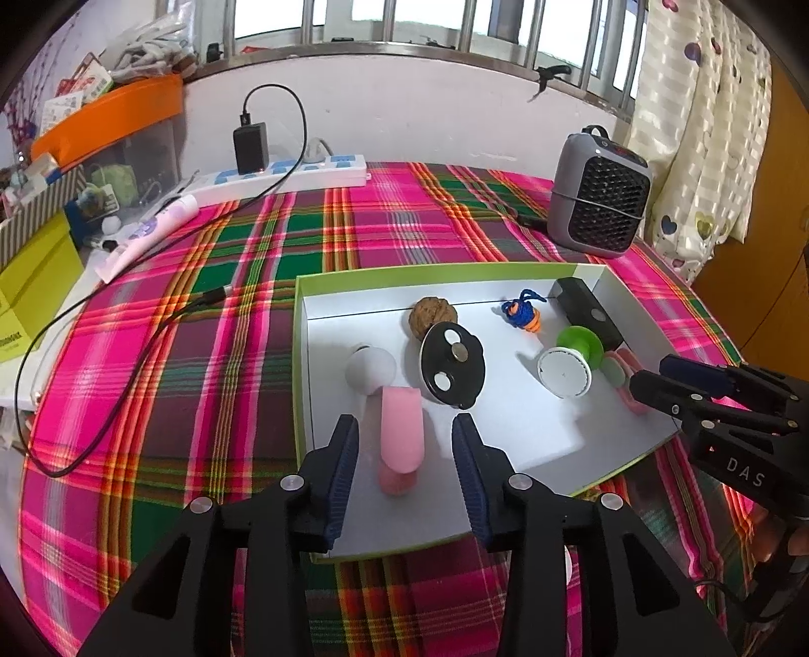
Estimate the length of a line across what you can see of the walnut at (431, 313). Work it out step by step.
True size ≈ 2.7 cm
Edge pixels: (409, 326), (450, 304)
Apparent size = sqrt((450 - 409)^2 + (326 - 304)^2) = 47 px
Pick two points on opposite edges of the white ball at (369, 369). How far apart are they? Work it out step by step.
True size ≈ 2.6 cm
Edge pixels: (347, 382), (393, 357)
Apparent size = sqrt((393 - 347)^2 + (382 - 357)^2) = 52 px
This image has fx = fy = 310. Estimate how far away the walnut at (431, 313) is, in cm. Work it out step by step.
Distance = focal length * true size / apparent size = 310 * 2.7 / 47 = 17.8 cm
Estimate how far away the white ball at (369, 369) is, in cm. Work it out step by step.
Distance = focal length * true size / apparent size = 310 * 2.6 / 52 = 15.5 cm
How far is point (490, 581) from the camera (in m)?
0.10
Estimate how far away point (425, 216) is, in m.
0.30
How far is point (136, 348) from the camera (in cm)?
16.3
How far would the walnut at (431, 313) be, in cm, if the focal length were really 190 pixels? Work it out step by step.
Distance = focal length * true size / apparent size = 190 * 2.7 / 47 = 10.9 cm
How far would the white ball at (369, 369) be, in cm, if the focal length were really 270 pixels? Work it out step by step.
Distance = focal length * true size / apparent size = 270 * 2.6 / 52 = 13.5 cm
